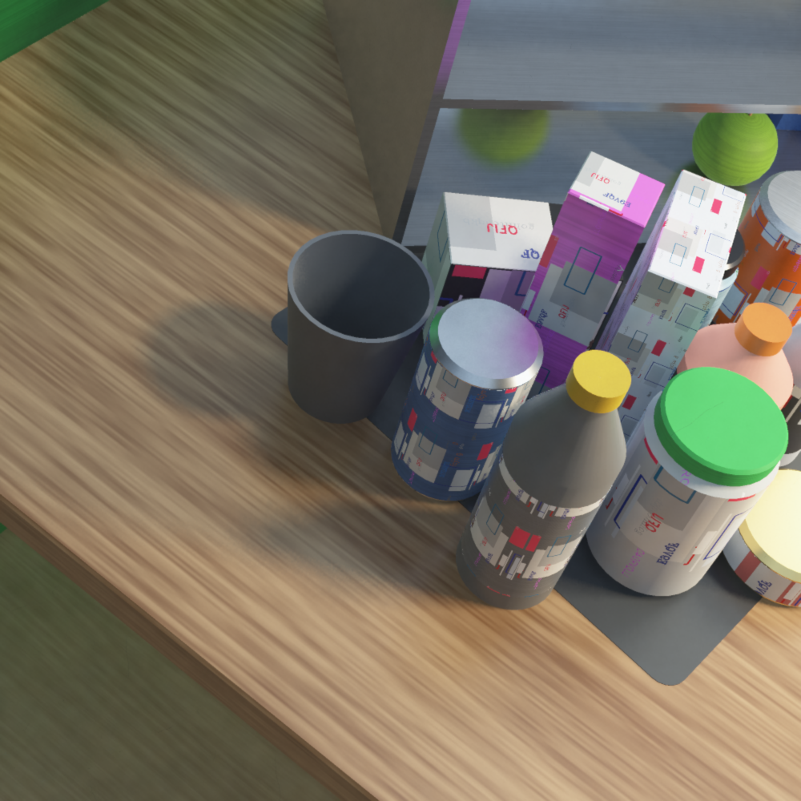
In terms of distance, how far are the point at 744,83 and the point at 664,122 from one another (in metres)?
0.175

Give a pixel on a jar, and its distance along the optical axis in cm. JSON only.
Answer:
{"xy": [687, 480], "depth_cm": 75.5}

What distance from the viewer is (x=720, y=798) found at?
0.775m

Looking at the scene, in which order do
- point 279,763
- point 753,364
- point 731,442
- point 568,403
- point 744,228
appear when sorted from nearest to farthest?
point 568,403 → point 731,442 → point 753,364 → point 744,228 → point 279,763

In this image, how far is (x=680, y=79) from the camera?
3.044 ft

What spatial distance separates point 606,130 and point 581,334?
0.324m

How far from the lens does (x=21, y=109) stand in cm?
99.1

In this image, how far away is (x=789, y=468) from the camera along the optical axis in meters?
0.930

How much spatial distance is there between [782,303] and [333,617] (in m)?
0.385

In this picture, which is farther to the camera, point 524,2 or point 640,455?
point 524,2

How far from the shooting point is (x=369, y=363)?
2.676 feet

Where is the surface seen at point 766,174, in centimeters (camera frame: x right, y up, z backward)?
(28.9, 17.8, -109.9)

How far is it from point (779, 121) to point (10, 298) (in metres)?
0.625

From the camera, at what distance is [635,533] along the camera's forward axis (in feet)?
2.640

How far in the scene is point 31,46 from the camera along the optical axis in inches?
40.62

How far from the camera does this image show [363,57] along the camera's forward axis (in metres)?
1.017

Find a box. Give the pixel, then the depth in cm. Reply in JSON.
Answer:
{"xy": [671, 288], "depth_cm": 75.6}

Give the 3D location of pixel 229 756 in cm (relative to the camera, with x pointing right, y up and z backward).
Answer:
(-17.8, -37.1, -145.2)
